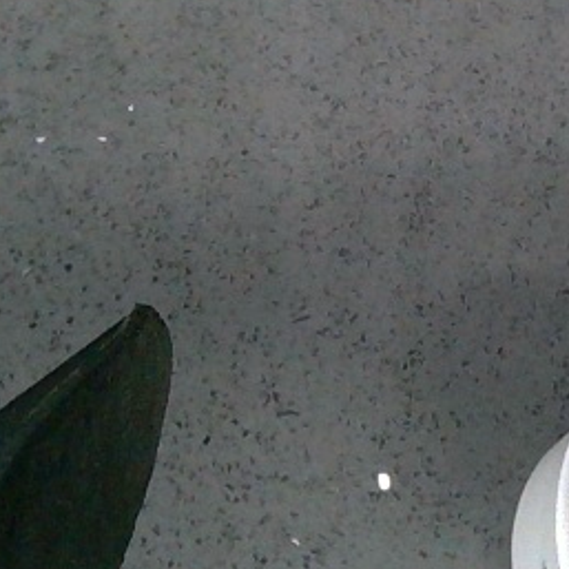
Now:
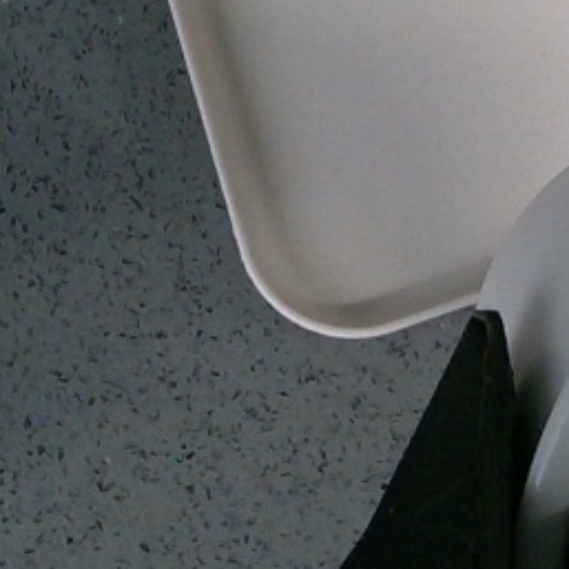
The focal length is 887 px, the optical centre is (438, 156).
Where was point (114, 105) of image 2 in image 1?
out of view
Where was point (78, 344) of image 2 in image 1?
out of view
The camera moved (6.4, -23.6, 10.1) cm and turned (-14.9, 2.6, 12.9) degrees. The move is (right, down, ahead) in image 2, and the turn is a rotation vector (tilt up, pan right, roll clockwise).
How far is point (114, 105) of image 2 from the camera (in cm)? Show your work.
Same point in image 1: out of view, so can't triangulate
Depth by eye ≈ 26.3 cm
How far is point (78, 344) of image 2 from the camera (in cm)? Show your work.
Same point in image 1: out of view, so can't triangulate
Depth by eye ≈ 24.3 cm
